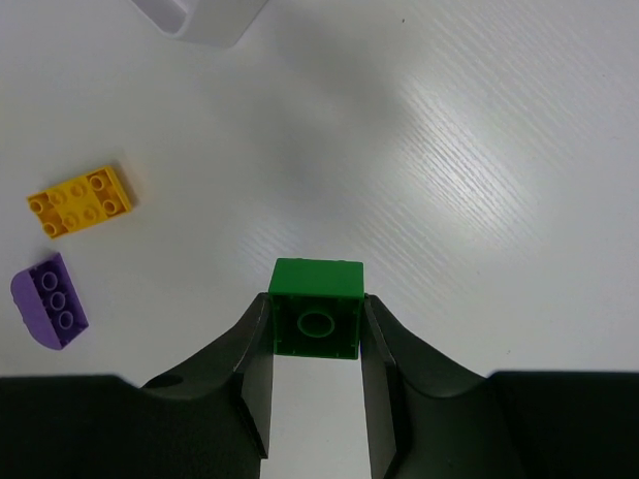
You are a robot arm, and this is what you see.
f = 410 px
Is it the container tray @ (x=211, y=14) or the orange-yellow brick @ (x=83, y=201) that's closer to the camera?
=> The closer one is the container tray.
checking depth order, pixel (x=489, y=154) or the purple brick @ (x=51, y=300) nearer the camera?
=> pixel (x=489, y=154)
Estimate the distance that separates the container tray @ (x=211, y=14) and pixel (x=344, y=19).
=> Roughly 7.9 cm in a straight line.
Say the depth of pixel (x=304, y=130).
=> That's 24.8 cm.
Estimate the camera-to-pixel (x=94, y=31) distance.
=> That's 24.1 cm.
